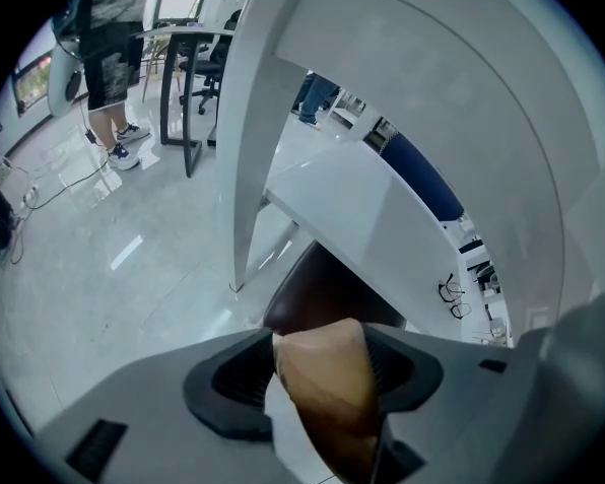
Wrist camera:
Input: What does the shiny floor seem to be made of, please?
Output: Polished light grey tile
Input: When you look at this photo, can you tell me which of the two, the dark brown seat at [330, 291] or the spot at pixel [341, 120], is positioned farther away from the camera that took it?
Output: spot at pixel [341, 120]
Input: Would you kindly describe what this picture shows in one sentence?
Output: A fisheye view of a bright office shows a gripper holding a tan and brown object, with white desks, a dark seat, a shiny floor and people standing in the background.
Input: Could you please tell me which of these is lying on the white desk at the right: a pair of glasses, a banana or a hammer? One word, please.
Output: Glasses
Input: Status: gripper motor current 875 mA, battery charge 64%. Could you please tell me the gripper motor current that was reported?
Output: The reported gripper motor current is 875 mA.
